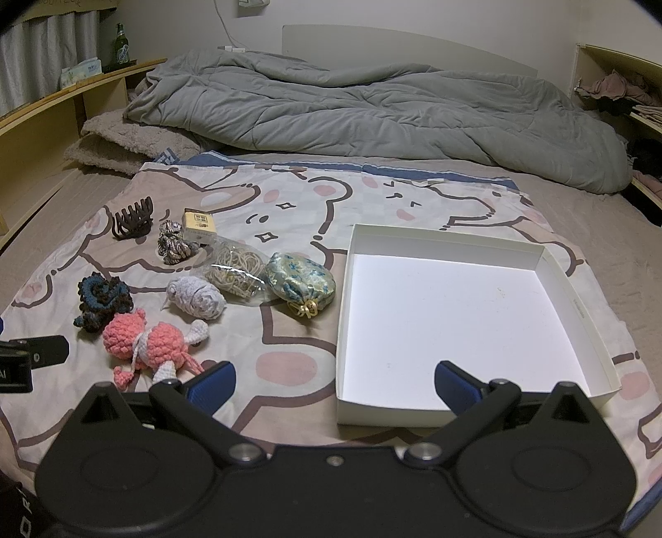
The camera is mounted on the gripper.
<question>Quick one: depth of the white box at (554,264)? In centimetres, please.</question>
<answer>Close to 38.3 centimetres.</answer>
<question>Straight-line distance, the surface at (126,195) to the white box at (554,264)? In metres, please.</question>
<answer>Roughly 0.830 metres.</answer>
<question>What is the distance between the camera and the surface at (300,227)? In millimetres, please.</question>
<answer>494 millimetres or so.</answer>
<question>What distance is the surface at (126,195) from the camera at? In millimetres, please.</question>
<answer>Somewhere near 542 millimetres.</answer>
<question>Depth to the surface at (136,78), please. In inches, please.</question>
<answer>Roughly 34.2 inches from the viewpoint.</answer>
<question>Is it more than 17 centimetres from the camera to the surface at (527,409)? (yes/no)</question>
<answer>no</answer>
